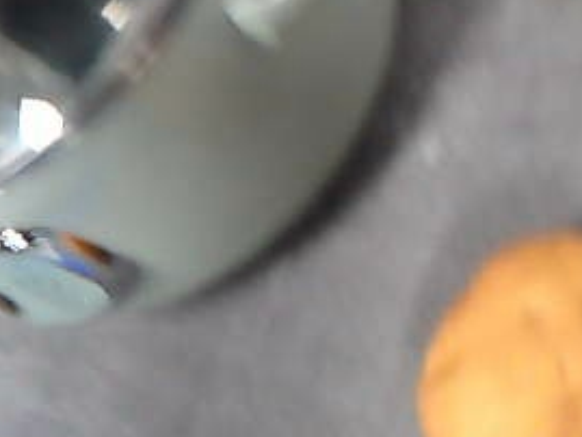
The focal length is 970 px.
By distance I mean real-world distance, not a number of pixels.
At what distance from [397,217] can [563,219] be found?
67 mm

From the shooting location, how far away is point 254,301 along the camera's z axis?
0.41 meters

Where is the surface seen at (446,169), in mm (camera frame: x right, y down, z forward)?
(61, -19, 383)

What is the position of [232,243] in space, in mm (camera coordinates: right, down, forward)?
(-22, 9, 369)

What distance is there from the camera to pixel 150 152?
1.032 feet

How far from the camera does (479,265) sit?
363 millimetres

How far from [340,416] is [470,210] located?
3.58 inches

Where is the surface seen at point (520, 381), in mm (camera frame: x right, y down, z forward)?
(66, 47, 288)

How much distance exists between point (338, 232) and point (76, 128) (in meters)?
0.14

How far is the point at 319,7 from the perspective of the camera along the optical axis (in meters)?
0.33

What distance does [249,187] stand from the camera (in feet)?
1.15

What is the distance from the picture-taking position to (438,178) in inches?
15.09

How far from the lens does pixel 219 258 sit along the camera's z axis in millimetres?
373

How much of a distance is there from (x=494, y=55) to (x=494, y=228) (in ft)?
0.24

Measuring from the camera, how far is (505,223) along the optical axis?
363 mm

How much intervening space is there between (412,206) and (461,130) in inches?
1.42

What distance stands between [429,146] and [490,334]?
11.0 cm

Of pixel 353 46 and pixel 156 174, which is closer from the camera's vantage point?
pixel 156 174

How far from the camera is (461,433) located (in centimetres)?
29.2
